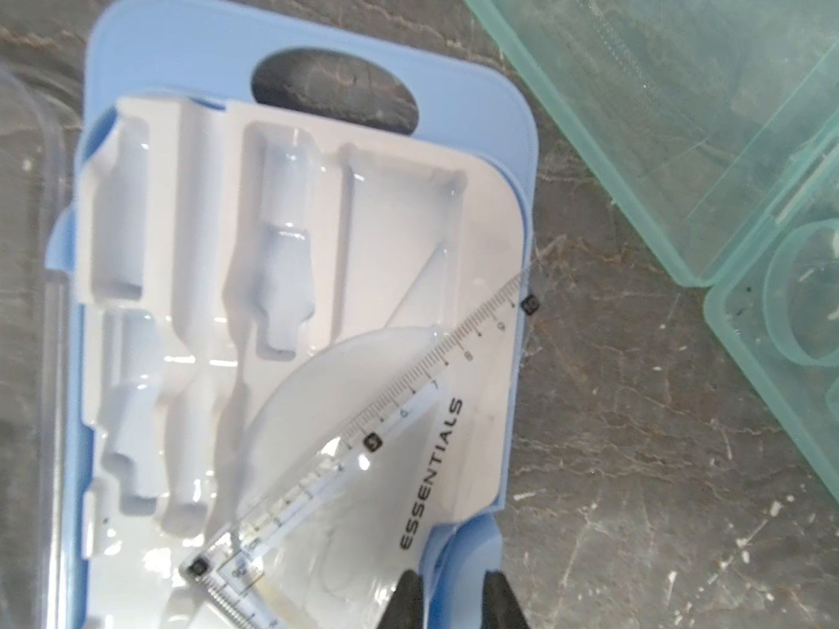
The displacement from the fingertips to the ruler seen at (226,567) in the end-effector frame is 5.3cm to the left, 0.9cm up and 0.2cm back.
